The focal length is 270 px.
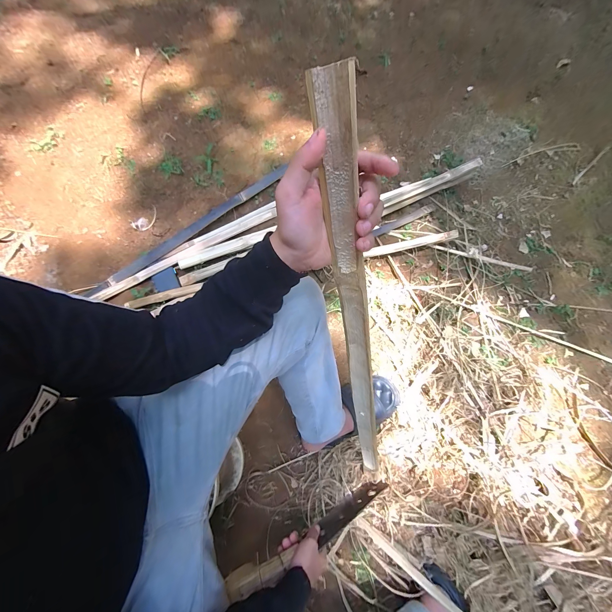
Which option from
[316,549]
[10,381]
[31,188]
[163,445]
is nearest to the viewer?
[10,381]

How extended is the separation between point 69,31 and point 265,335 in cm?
185.6

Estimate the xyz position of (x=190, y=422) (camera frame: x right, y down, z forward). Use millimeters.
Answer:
(-166, 167, 383)

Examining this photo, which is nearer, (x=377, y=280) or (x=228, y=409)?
(x=228, y=409)

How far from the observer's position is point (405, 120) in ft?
3.401

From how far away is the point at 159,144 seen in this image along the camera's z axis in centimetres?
102.9

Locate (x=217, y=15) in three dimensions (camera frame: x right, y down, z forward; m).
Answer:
(-0.406, -1.337, 1.231)

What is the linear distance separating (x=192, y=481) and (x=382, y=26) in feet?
5.931

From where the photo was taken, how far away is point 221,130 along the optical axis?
1.043 meters

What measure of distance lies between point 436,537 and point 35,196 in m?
1.650

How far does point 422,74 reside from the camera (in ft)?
3.765

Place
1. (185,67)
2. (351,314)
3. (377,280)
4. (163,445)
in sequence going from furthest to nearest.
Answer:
(185,67), (377,280), (163,445), (351,314)

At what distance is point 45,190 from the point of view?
3.326 feet

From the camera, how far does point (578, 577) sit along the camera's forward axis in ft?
1.825

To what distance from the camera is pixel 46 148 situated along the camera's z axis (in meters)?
1.051

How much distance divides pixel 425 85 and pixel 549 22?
2.360 ft

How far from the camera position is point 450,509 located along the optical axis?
62.6 centimetres

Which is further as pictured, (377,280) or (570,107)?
(570,107)

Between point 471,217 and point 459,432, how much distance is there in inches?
27.02

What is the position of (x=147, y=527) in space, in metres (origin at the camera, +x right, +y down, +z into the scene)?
(-0.201, 0.280, 0.339)

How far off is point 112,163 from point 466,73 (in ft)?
4.877

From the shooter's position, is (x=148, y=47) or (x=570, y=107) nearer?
(x=570, y=107)

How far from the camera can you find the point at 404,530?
0.608 m
